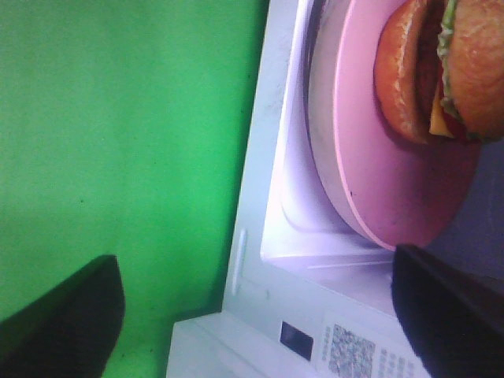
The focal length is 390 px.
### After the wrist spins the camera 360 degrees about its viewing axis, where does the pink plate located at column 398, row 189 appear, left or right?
right

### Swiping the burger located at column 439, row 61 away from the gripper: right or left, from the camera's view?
right

